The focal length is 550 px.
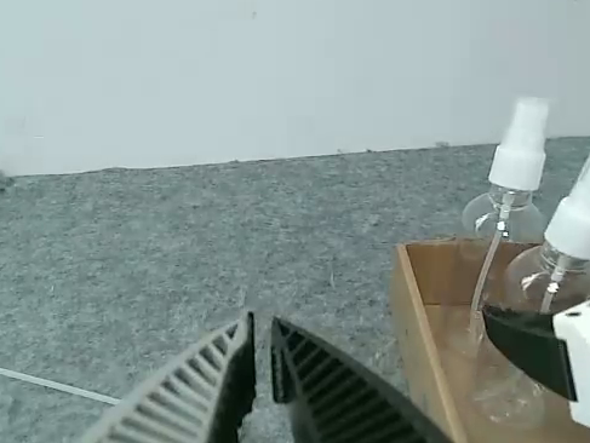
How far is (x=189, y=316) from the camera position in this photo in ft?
1.013

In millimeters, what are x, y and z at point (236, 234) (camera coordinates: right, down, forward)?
(-39, 9, 364)

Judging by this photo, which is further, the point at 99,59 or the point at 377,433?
the point at 99,59

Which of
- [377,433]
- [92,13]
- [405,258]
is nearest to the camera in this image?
[377,433]

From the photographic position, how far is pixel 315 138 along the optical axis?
0.467 meters

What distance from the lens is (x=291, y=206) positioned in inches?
15.24

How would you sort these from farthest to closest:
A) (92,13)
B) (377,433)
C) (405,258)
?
(92,13), (405,258), (377,433)

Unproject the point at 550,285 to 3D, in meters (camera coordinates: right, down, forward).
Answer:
(0.110, 0.027, 0.232)

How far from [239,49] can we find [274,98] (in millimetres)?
47

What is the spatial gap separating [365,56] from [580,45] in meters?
0.178

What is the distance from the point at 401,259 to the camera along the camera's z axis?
0.927 ft

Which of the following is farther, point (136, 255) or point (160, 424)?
point (136, 255)

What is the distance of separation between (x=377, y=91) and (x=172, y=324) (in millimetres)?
259

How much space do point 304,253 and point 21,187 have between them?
0.229 meters

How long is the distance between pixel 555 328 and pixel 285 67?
318 millimetres

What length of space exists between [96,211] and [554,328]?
314mm

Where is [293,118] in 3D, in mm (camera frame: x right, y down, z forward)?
(-1, -86, 457)

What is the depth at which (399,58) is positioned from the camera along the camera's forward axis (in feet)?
1.436

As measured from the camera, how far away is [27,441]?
0.838 feet

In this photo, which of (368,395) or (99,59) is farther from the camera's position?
(99,59)

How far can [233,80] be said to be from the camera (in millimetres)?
437

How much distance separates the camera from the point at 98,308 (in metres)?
0.317

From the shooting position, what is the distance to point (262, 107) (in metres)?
0.450
